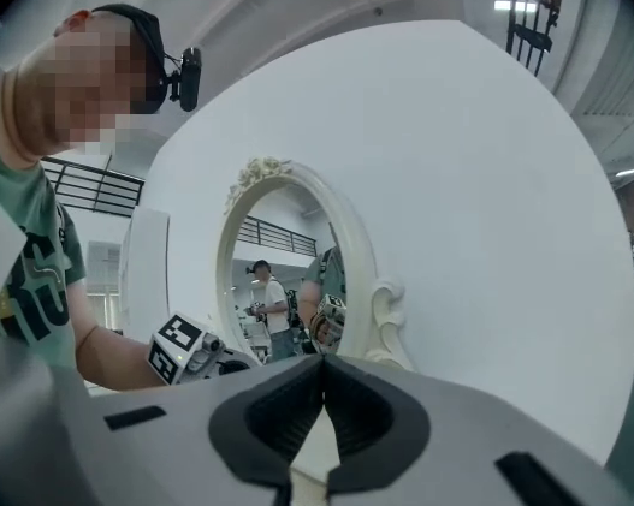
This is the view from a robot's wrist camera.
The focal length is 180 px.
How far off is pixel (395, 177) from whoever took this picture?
roughly 12.9 in
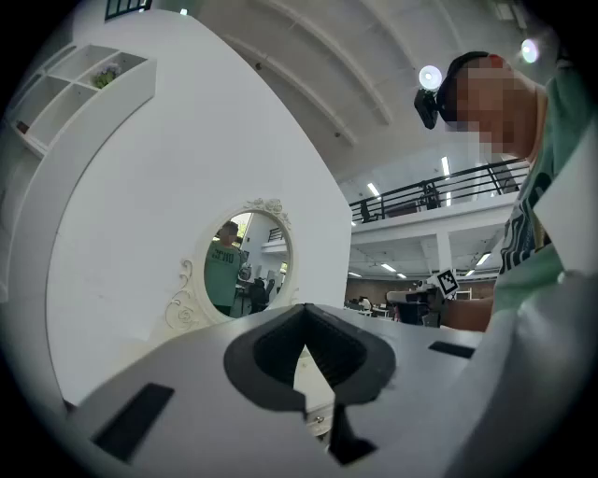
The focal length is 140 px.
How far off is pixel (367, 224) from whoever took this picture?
roughly 122.6 in
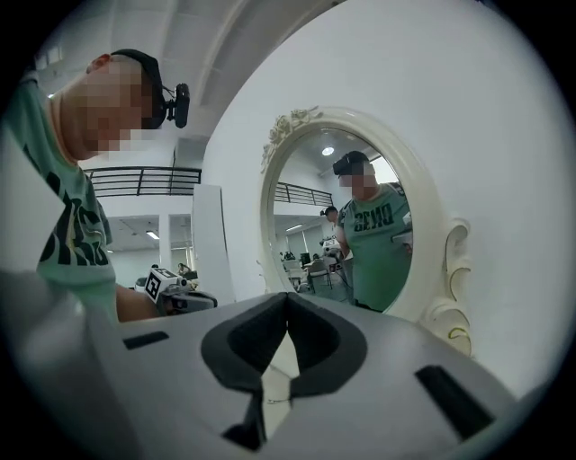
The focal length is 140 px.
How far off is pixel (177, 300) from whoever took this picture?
roughly 8.9 in
